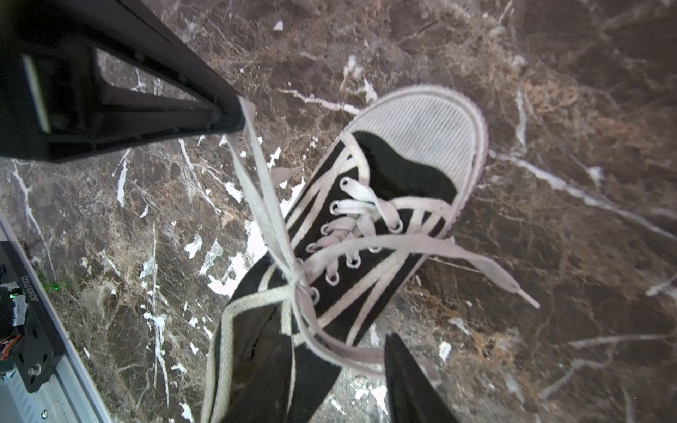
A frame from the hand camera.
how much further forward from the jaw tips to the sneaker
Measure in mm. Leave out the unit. 57
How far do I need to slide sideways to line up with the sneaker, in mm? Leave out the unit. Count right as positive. 24
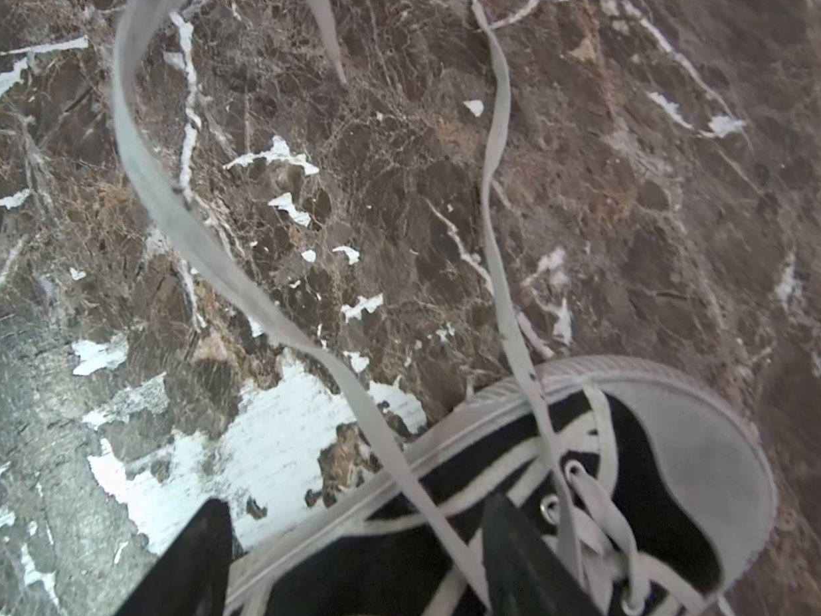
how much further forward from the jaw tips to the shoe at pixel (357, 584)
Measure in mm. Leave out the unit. 14
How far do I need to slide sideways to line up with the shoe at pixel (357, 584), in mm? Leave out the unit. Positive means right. 1
